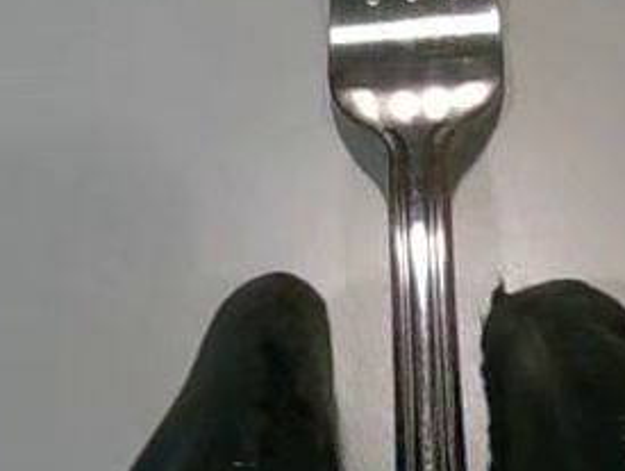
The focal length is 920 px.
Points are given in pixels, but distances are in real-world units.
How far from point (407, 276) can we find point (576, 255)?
2.3 cm

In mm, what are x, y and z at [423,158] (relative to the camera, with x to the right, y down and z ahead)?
(13, -9, 108)

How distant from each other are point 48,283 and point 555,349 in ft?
0.223

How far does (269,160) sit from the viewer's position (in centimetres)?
12.4

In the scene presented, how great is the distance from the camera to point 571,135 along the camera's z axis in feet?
0.394

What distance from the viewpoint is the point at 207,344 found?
3.74 inches

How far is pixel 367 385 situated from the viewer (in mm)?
99

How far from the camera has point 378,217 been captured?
0.376 ft

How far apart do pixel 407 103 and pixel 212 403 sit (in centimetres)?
4.7

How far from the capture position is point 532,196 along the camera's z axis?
116 millimetres

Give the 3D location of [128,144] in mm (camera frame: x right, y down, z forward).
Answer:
(-26, -13, 129)

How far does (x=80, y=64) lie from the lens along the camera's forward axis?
13.7 cm

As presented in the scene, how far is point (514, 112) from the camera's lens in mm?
124

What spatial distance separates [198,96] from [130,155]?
1.3 cm

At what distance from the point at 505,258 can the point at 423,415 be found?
26mm

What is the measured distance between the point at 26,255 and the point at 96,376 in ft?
0.069

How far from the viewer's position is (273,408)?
0.277 feet

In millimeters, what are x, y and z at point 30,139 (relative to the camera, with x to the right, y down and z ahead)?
(-40, -13, 132)
